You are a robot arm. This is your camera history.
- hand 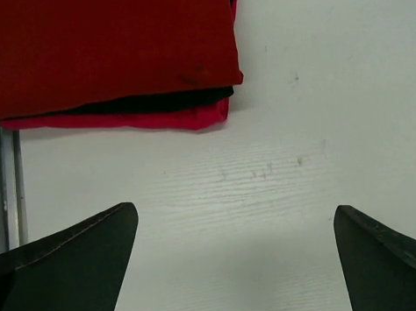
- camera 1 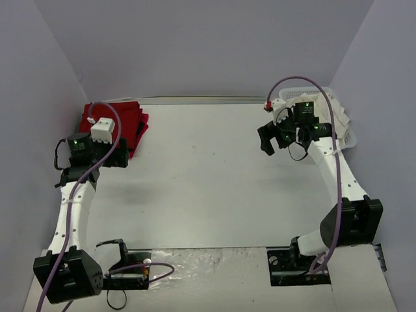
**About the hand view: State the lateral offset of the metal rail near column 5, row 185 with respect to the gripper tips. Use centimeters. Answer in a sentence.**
The left/right gap between the gripper fingers and the metal rail near column 5, row 185 measures 24.5 cm to the left.

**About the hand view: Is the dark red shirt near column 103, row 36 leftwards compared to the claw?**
Yep

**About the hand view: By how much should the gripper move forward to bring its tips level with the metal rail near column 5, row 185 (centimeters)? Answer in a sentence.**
The forward distance from the fingertips along the gripper's pointing direction to the metal rail near column 5, row 185 is 12.9 cm.

